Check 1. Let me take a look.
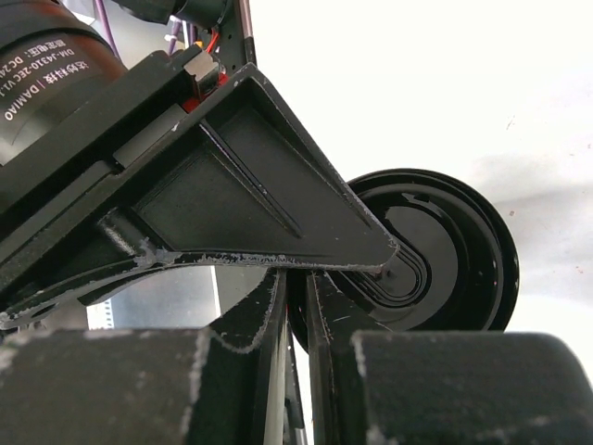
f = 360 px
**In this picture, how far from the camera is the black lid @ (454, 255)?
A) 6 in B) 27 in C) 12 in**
A) 6 in

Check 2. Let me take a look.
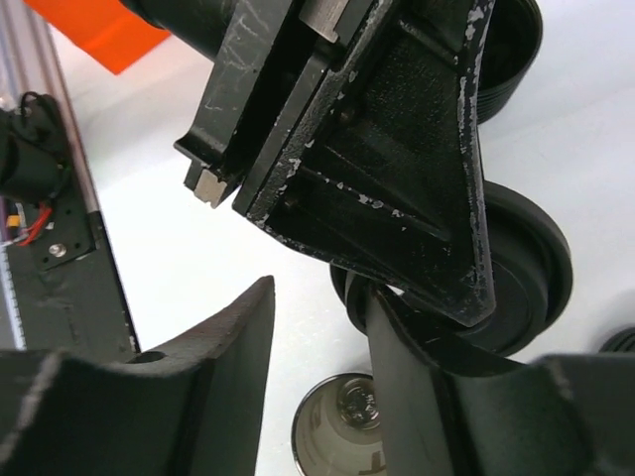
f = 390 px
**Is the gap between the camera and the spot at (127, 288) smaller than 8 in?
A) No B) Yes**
A) No

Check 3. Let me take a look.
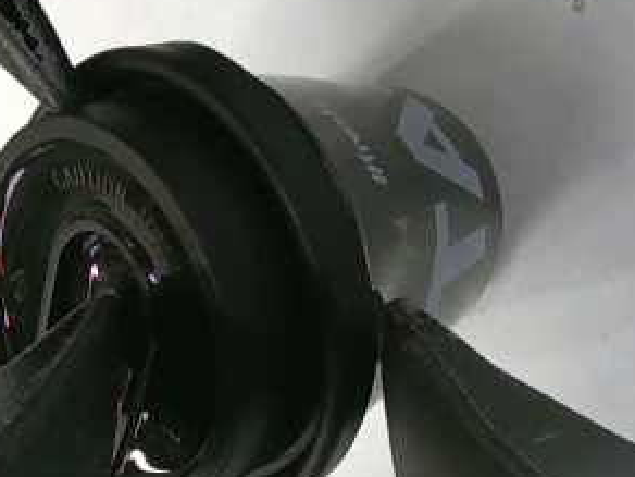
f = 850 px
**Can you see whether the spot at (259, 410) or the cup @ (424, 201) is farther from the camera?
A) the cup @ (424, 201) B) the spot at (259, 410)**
A) the cup @ (424, 201)

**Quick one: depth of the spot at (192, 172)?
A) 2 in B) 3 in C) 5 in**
C) 5 in

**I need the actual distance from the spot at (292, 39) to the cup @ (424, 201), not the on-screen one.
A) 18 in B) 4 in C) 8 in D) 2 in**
B) 4 in

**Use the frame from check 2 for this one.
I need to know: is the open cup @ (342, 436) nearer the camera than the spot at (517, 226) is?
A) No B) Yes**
A) No

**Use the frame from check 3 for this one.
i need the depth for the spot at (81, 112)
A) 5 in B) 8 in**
A) 5 in

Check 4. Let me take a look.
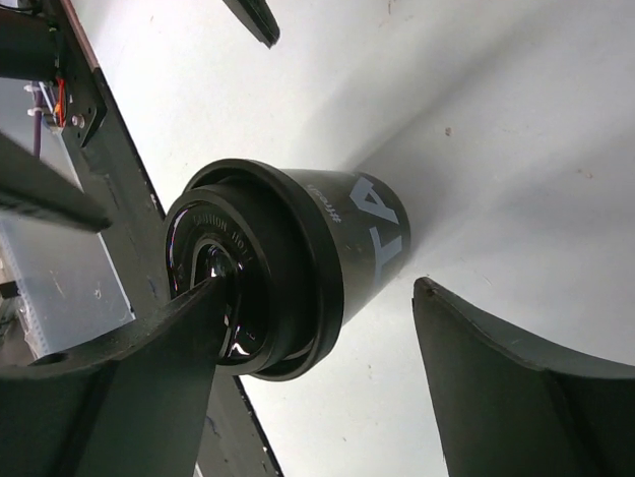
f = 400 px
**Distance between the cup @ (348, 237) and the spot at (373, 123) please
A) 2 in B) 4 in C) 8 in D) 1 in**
B) 4 in

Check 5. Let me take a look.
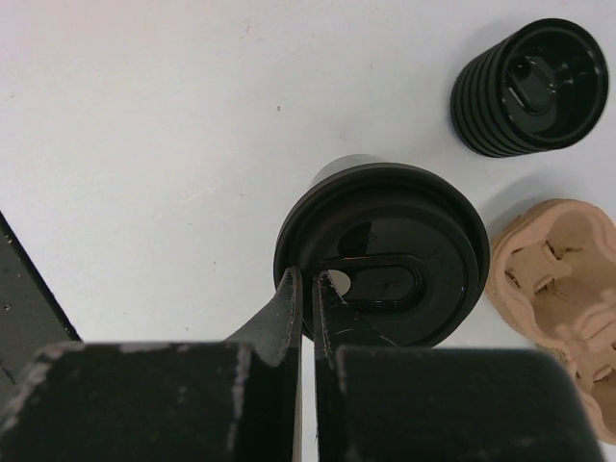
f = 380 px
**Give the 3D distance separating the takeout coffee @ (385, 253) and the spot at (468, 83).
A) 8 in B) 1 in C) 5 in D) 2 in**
A) 8 in

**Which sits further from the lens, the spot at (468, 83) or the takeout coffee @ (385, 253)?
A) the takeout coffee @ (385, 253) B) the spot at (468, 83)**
B) the spot at (468, 83)

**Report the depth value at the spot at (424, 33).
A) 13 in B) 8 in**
A) 13 in

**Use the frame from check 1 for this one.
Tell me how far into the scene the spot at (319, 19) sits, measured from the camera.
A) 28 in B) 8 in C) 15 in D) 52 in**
C) 15 in

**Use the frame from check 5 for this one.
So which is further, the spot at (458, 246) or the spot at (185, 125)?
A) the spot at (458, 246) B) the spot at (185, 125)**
B) the spot at (185, 125)

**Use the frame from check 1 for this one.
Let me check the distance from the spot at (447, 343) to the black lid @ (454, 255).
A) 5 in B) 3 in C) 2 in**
A) 5 in

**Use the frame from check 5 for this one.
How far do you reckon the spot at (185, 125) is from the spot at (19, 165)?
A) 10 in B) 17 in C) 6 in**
C) 6 in

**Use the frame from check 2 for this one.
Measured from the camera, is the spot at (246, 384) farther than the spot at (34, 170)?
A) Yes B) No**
B) No

